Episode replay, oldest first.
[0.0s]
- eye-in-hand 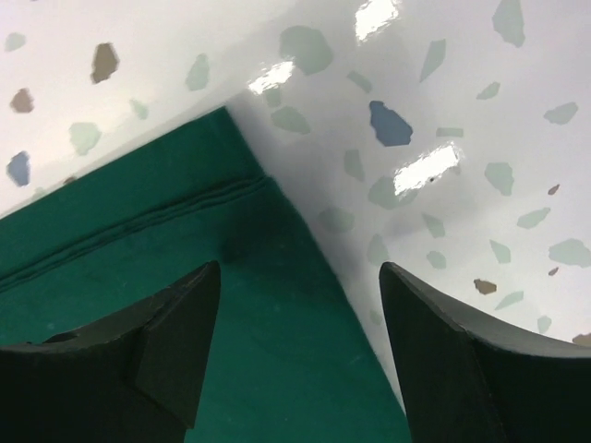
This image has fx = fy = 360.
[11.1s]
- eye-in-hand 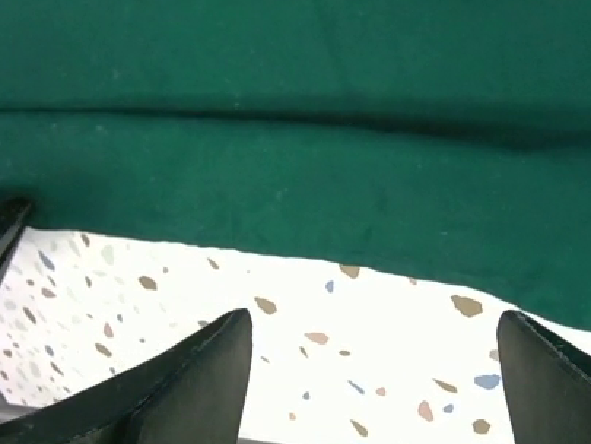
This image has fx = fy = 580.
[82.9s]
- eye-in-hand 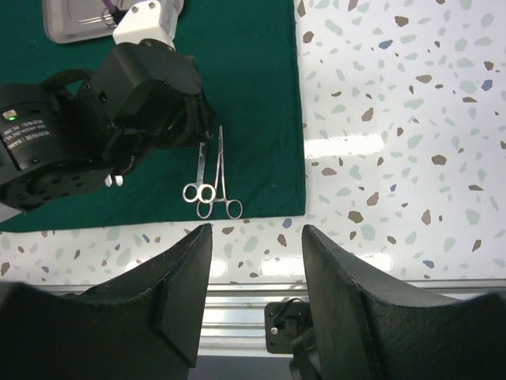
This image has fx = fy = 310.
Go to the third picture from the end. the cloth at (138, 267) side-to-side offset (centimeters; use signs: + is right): -7.6
